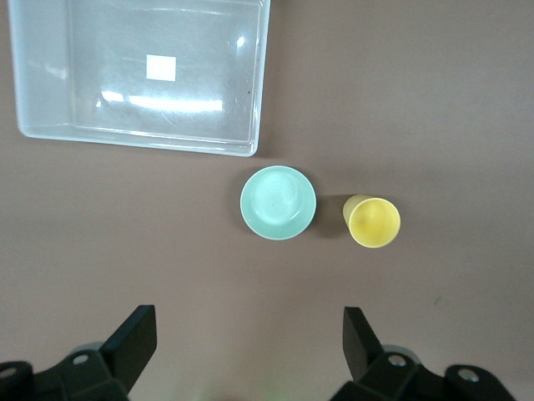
Input: displacement to the cup, fingertip origin, gripper axes
(A) right 184 mm, then up 1 mm, then forward 380 mm (B) left 184 mm, then up 1 mm, then forward 380 mm
Output: (A)
Input: If the gripper moves 200 mm in the direction it points, is it still short of the bowl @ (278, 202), or not?
(A) Yes (B) No
Output: (A)
Input: Does the robot need to move its hand up or down, as its camera sees things, to point at the bowl?
(A) up (B) down
Output: (A)
Input: Align with the bowl: left or right?
(A) right (B) left
Output: (A)
